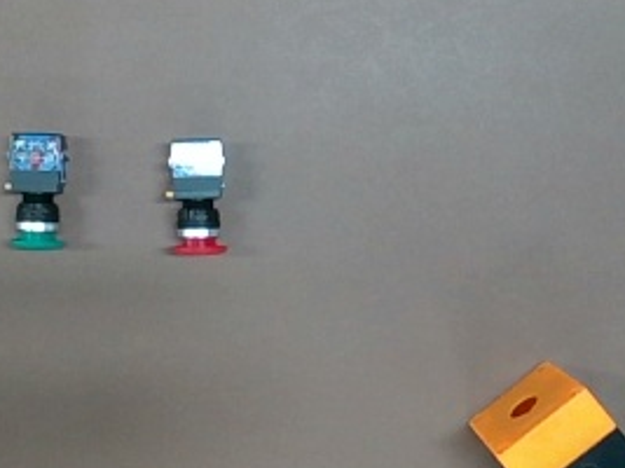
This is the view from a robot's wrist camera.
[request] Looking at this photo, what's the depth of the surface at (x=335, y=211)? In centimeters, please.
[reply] 64.1 centimeters
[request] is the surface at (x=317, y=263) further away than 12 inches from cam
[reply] Yes
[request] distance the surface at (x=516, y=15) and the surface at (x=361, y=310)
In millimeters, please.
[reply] 228 millimeters
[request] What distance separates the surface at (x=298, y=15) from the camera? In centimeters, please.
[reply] 62.3 centimeters
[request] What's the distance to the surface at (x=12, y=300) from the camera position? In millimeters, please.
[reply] 629 millimeters
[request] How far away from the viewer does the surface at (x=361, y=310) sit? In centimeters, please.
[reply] 65.1 centimeters
